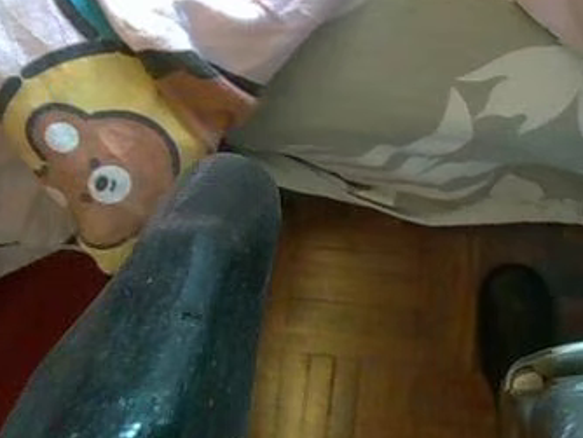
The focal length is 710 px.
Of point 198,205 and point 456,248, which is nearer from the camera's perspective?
point 198,205

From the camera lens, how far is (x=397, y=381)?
2.260 ft

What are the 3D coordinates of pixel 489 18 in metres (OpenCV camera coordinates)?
(0.071, -0.073, 0.246)

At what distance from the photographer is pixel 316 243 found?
712mm

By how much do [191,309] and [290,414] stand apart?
2.208 ft

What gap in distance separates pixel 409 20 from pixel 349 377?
0.502m

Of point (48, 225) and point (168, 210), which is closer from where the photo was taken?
point (168, 210)

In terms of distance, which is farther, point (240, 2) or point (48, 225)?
point (48, 225)

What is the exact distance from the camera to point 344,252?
70.4cm

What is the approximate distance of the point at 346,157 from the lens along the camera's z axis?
0.331m

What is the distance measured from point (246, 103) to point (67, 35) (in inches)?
2.37

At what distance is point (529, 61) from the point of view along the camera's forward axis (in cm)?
25.2

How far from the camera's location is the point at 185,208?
81mm

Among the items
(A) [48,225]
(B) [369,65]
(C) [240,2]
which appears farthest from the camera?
(A) [48,225]

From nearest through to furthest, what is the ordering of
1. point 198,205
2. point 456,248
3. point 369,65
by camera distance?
point 198,205, point 369,65, point 456,248

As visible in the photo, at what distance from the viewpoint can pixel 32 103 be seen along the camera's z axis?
0.762 ft

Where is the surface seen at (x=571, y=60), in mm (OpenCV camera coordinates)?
(103, -58, 247)

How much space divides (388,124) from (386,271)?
41.4 cm

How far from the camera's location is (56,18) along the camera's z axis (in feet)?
0.741

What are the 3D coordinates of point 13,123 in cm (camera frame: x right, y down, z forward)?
(-8.8, -3.1, 23.6)

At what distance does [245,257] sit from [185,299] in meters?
0.013

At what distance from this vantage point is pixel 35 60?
22.8 centimetres

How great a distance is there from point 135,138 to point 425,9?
111 millimetres
